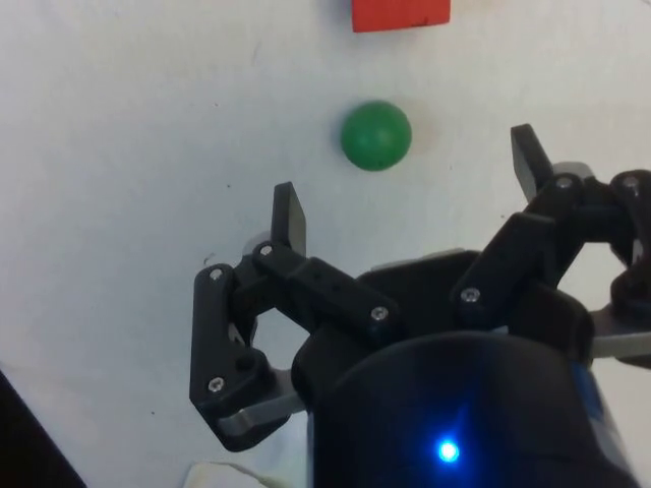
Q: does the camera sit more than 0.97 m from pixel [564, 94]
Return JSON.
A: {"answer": false}
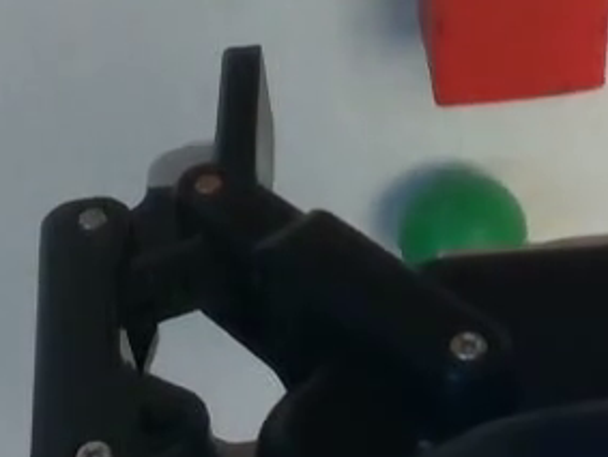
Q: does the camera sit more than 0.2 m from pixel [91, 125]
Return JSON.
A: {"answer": true}
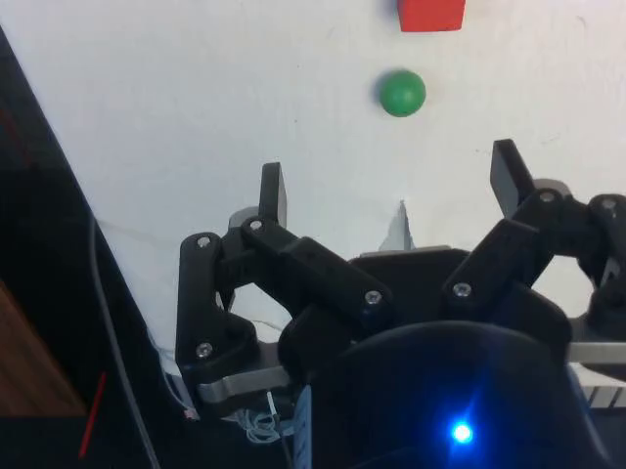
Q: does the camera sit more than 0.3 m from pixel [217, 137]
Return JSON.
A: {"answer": true}
